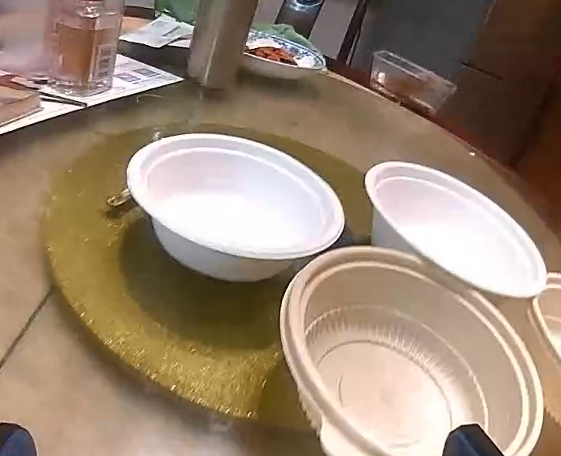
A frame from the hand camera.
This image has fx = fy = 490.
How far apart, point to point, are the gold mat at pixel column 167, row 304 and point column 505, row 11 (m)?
~1.564 meters
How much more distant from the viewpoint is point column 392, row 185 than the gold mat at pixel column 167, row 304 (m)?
~0.096 meters
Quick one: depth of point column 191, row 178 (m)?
~0.319 meters
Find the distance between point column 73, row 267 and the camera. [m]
~0.263 meters
